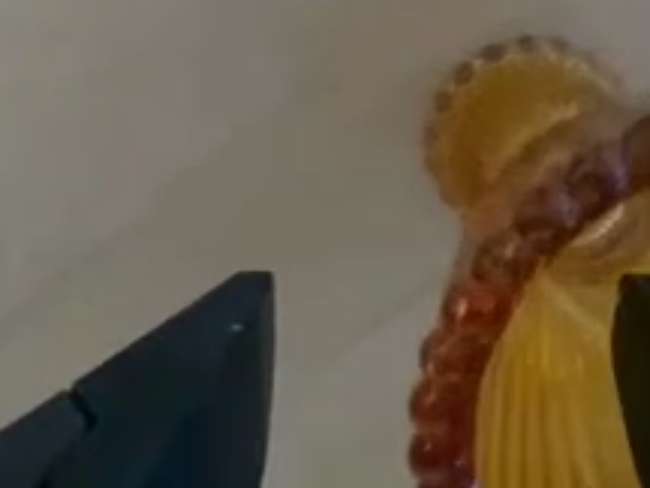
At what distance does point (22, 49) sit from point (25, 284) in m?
0.046

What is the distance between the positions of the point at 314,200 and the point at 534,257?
0.316ft

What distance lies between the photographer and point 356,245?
189mm

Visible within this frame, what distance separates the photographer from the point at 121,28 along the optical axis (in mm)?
168

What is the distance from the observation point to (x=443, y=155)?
17.2cm

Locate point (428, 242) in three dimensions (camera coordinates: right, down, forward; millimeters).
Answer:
(20, -1, 190)

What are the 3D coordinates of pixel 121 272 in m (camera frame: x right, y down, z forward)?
(-0.038, 0.005, 0.188)

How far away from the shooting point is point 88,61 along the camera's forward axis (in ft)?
0.559

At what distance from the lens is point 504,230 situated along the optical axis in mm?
91

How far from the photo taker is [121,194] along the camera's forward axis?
181 millimetres

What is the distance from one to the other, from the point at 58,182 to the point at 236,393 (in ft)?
0.346

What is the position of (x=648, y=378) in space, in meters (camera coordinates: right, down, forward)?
(0.032, 0.013, 0.096)

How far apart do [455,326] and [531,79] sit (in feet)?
0.271

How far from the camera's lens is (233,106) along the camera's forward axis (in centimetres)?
17.6

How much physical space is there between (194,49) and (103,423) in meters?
0.111

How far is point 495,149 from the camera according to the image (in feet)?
0.502

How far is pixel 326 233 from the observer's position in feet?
0.616
